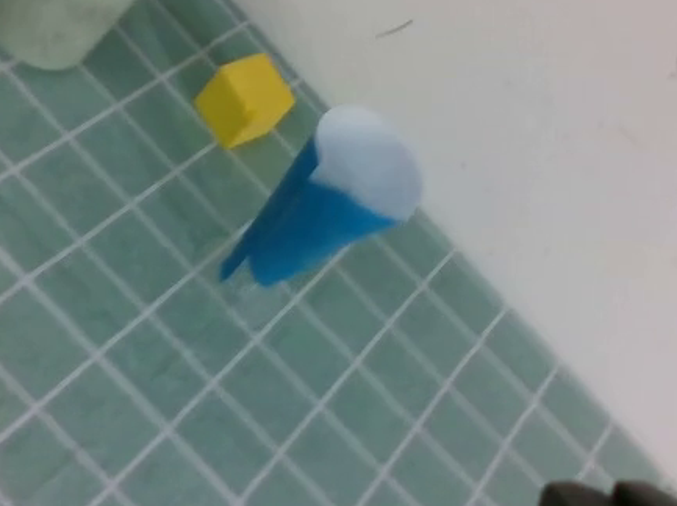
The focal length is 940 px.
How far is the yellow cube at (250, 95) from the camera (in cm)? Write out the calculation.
Physical size ≈ 5.1 cm
Edge pixels: (207, 124), (280, 76)
Size in the image = √((280 - 207)² + (124 - 76)²) = 87 px
Distance from the camera = focal length × physical size / size in the image = 940 × 5.1 / 87 = 55.1 cm
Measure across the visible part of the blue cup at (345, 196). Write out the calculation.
Physical size ≈ 9.0 cm
Edge pixels: (290, 277), (391, 130)
Size in the image = √((391 - 290)² + (277 - 130)²) = 178 px
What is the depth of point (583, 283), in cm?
58.1
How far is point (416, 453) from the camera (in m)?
0.525
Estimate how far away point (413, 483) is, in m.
0.514
